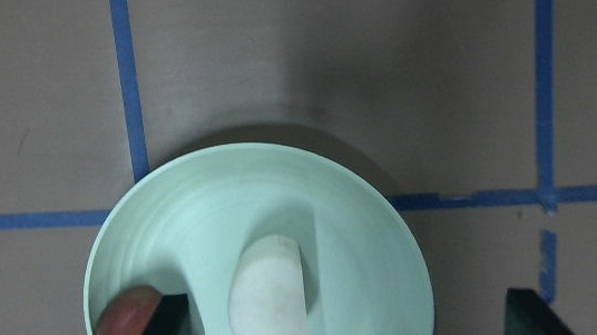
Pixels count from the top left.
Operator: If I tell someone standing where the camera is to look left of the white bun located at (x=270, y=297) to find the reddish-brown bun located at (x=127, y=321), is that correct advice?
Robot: yes
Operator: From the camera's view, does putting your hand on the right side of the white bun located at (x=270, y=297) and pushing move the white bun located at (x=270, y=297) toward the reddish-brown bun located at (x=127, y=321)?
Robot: yes
